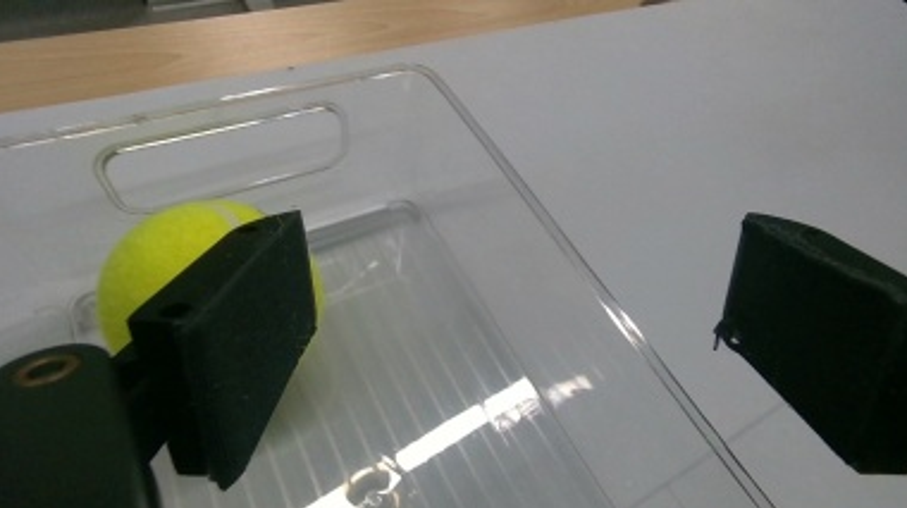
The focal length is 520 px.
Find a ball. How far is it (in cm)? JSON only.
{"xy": [161, 254], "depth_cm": 15.6}
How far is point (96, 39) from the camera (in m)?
0.329
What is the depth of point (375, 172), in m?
0.263
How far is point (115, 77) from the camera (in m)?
0.312
